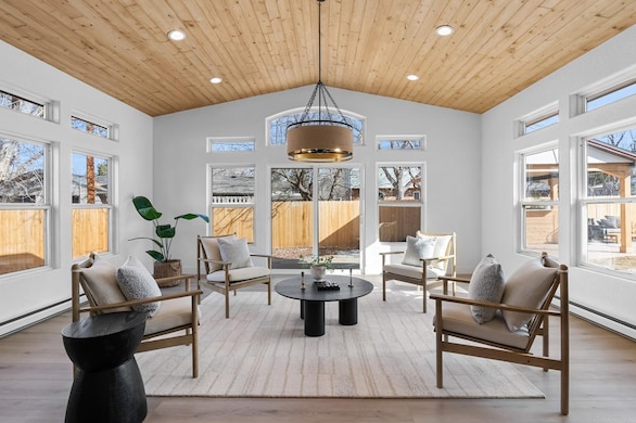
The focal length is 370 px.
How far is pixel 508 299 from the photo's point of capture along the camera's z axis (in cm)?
247

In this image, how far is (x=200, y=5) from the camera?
131 inches

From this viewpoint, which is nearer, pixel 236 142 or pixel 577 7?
pixel 577 7

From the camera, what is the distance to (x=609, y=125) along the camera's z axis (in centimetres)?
361

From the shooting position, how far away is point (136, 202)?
5.59 m

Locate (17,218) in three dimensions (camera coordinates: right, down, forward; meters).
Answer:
(-3.13, 0.07, 3.88)

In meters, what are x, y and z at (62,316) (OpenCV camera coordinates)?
(-2.84, 1.16, 4.16)

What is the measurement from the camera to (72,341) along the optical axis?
1983 millimetres

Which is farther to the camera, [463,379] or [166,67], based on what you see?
[166,67]

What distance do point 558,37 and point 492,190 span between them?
9.19 feet

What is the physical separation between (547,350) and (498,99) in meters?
3.98

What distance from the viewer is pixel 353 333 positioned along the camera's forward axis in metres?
3.56

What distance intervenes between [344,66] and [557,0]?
2.79 metres

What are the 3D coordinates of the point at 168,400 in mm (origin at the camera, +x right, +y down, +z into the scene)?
(-945, 1199, 2375)

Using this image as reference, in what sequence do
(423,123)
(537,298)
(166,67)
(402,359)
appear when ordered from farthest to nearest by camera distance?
(423,123) → (166,67) → (402,359) → (537,298)

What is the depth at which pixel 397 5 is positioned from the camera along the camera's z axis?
3.36 metres

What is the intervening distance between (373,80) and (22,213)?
4.76 meters

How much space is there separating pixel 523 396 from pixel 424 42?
346 centimetres

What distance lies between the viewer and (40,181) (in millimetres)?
4188

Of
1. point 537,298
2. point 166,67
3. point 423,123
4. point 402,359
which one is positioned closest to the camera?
point 537,298

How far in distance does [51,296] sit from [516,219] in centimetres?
602

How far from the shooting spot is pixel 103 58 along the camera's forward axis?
408 cm

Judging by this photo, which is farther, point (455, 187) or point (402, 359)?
point (455, 187)
